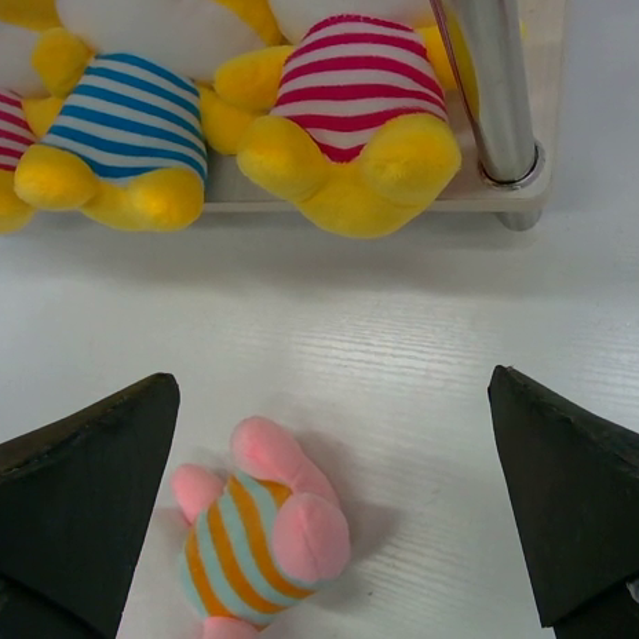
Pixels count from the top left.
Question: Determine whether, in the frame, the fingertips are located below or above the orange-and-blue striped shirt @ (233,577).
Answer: Above

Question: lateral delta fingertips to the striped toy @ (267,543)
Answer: Left by 3.5 centimetres

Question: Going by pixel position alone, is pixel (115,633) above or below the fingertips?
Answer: Below

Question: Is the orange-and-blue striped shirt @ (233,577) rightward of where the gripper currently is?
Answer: No

